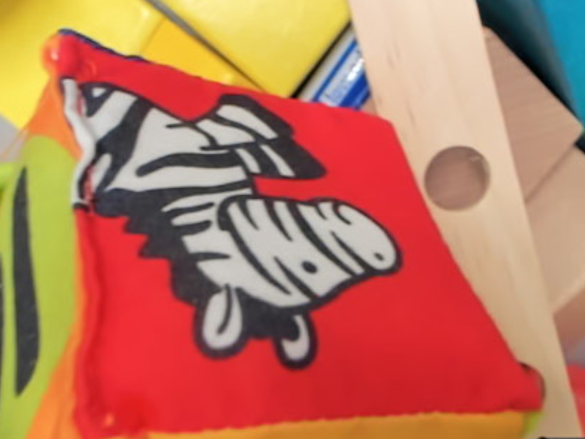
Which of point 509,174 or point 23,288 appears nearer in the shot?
point 23,288

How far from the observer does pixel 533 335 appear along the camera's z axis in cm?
16.4

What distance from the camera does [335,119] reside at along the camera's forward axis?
144 millimetres

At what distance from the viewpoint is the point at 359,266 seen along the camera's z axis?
0.105 meters

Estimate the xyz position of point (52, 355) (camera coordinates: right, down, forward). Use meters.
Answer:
(-0.029, 0.016, 0.086)

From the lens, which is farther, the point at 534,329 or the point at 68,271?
the point at 534,329

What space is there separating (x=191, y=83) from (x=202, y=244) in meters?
0.046

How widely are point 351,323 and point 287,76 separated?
101mm

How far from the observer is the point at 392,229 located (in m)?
0.118

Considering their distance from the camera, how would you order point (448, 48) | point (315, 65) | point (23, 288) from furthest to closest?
point (315, 65) → point (448, 48) → point (23, 288)

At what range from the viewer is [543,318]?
0.163 meters

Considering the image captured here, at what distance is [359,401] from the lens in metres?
0.092

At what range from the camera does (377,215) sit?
120 mm

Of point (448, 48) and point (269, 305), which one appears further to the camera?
point (448, 48)

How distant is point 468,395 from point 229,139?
56mm

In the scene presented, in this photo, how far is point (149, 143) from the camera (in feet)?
0.356

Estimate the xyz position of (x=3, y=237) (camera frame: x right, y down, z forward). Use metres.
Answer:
(-0.048, 0.003, 0.118)

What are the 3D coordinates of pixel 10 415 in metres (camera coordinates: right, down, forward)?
(-0.037, 0.026, 0.093)

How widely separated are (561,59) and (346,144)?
6.3 centimetres

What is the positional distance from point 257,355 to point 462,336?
0.111ft

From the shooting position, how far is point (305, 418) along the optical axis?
89 millimetres

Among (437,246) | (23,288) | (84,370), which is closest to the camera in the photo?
(84,370)
